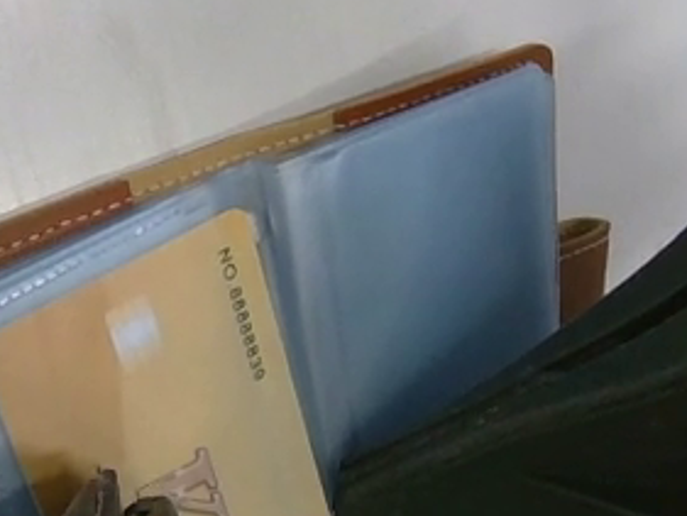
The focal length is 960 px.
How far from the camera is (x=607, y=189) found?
26.2 cm

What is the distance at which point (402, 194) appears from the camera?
0.170 m

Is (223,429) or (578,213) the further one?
(578,213)

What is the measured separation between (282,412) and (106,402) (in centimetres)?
3.8

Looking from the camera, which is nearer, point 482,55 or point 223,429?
point 223,429

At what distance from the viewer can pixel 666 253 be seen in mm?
177

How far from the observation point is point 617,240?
26.9 centimetres

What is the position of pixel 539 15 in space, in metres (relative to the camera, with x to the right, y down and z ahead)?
(0.042, -0.053, 0.232)

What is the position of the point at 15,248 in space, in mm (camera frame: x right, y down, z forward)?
(-48, -2, 138)

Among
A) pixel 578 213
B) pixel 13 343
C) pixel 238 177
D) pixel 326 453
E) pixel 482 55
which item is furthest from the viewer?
pixel 578 213

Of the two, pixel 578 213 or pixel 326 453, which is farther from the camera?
pixel 578 213

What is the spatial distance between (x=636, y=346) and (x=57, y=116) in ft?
0.324

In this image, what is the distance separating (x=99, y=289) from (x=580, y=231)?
0.132m

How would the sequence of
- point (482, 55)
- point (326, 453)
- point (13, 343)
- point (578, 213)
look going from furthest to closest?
point (578, 213) → point (482, 55) → point (326, 453) → point (13, 343)

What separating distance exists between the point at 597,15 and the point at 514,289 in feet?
0.286

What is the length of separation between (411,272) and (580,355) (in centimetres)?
3.2

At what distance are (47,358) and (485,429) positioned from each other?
0.079 m

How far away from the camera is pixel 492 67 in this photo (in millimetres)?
213

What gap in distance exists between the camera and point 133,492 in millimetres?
148

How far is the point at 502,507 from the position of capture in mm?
178

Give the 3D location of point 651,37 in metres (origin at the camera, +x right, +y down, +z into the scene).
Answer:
(0.076, -0.054, 0.269)

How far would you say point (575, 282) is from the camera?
224mm

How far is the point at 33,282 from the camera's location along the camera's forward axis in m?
0.133
